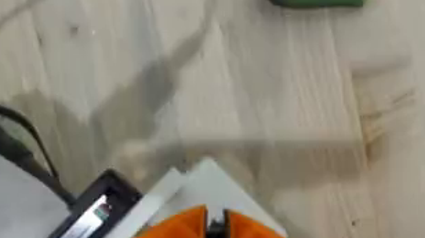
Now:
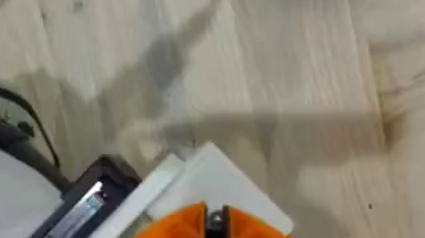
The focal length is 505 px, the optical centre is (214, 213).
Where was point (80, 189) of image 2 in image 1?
[87, 200]
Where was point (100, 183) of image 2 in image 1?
[104, 196]
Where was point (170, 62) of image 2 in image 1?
[161, 85]
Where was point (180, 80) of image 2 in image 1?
[171, 102]
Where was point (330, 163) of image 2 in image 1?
[315, 182]
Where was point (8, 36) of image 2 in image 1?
[4, 58]
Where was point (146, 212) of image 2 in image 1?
[148, 224]
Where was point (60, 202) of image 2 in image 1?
[67, 214]
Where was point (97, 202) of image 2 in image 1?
[103, 213]
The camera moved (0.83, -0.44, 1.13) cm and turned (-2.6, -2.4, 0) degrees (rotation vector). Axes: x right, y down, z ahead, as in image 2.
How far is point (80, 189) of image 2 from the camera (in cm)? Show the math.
In image 1: (87, 200)
Lens distortion: small
Without the rotation = (87, 200) rotated by (2.6, 2.4, 0) degrees = (109, 177)
Parallax in x = 109 − 80 = 29 px
Pixels from centre = 109 − 214 = -105 px
Depth = (focal length × move right − pixels from centre × move ahead) ÷ parallax = (505 × 0.83 − (-105) × 1.13) ÷ 29 = (419.15 − (-118.65)) ÷ 29 = 537.8 ÷ 29 = 18.5 cm
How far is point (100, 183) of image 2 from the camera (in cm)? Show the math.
In image 1: (104, 196)
Lens distortion: small
Without the rotation = (104, 196) rotated by (2.6, 2.4, 0) degrees = (126, 173)
Parallax in x = 126 − 100 = 26 px
Pixels from centre = 126 − 214 = -88 px
Depth = (focal length × move right − pixels from centre × move ahead) ÷ parallax = (505 × 0.83 − (-88) × 1.13) ÷ 26 = (419.15 − (-99.44)) ÷ 26 = 518.59 ÷ 26 = 19.9 cm
